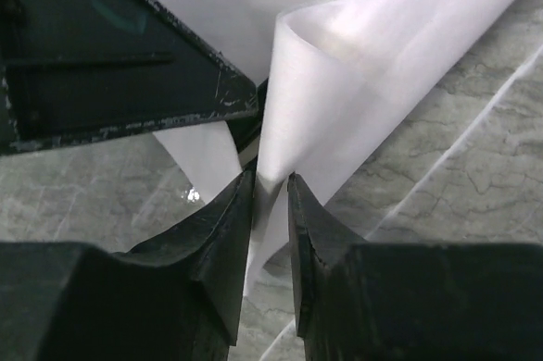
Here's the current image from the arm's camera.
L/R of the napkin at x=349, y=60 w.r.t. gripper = right
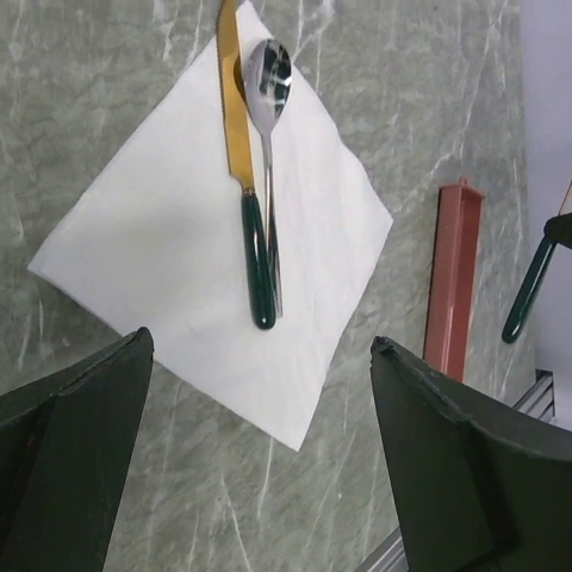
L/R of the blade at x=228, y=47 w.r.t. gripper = left
